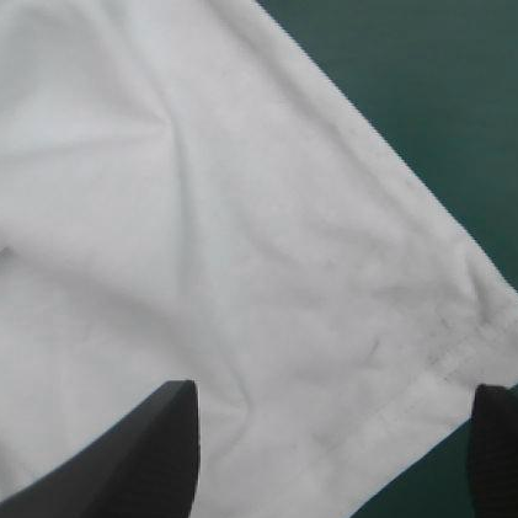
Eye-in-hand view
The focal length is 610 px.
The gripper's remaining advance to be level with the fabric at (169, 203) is 9 centimeters.
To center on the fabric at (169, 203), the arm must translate left.
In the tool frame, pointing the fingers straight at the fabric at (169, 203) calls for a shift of 5 centimeters to the left and 2 centimeters up.
